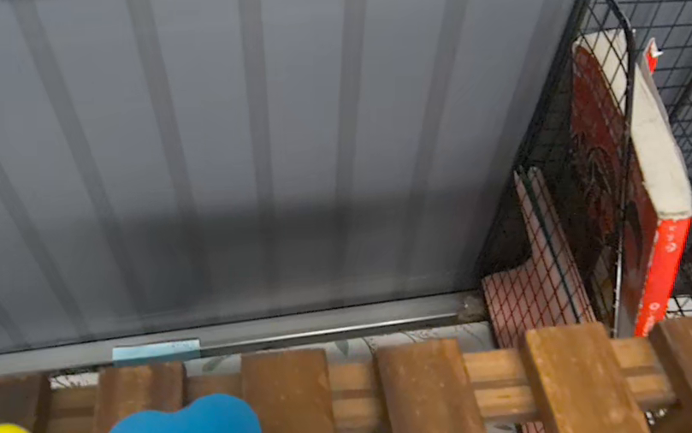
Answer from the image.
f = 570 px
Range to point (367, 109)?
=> That's 378 mm.
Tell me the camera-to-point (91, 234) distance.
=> Approximately 405 mm.
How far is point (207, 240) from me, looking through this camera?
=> Estimated at 432 mm.
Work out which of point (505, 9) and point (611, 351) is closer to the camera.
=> Going with point (611, 351).
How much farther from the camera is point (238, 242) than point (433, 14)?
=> It's 96 mm deeper.
